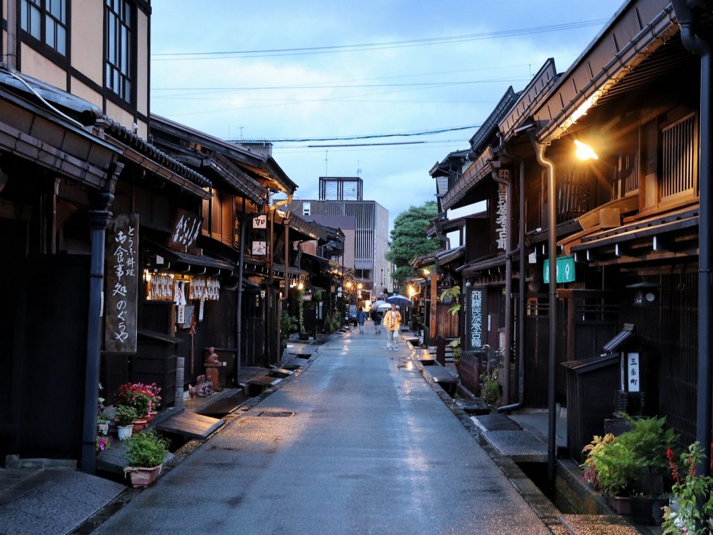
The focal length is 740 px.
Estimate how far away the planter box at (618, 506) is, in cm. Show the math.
Edges: (607, 502), (630, 502)
Real size ≈ 29.7 cm
Size in pixels = 630 − 607 = 23 px
Distance from the camera = focal length × real size ÷ size in pixels = 740 × 29.7 ÷ 23 = 955.6 cm
